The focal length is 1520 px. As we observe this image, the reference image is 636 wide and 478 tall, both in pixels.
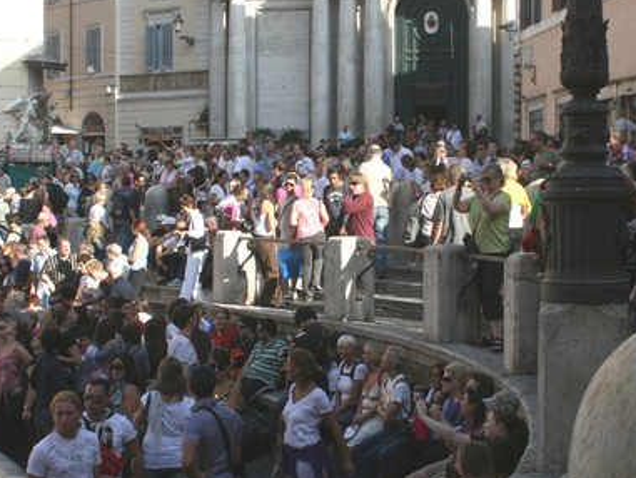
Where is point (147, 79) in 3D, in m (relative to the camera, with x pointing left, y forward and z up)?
(6.82, 61.03, 6.39)

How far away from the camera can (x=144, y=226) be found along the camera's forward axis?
22.4 meters

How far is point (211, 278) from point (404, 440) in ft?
30.8

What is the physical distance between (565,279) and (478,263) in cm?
568

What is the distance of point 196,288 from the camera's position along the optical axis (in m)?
21.5

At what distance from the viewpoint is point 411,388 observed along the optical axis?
13.4 metres

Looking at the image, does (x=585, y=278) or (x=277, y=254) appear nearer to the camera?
(x=585, y=278)

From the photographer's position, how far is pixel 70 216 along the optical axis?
28053mm

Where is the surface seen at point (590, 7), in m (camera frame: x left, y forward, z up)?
(-1.48, 8.22, 1.25)

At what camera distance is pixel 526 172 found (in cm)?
1765

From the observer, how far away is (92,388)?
10.4 m

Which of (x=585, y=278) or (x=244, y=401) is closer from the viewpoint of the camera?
(x=585, y=278)

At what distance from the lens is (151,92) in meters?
60.8

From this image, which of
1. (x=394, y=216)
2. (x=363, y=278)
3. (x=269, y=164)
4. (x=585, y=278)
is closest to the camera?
(x=585, y=278)

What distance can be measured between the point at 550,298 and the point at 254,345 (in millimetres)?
8748

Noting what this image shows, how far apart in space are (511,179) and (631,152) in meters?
1.77

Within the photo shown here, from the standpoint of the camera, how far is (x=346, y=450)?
424 inches

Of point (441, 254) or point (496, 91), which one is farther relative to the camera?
point (496, 91)

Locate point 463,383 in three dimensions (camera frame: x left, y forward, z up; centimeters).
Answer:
(-112, 1175, -112)

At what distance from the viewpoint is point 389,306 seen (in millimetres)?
17701

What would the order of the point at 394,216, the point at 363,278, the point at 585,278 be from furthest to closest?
the point at 394,216 → the point at 363,278 → the point at 585,278

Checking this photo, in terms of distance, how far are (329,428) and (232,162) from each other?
63.0 feet

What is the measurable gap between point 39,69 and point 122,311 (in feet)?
101
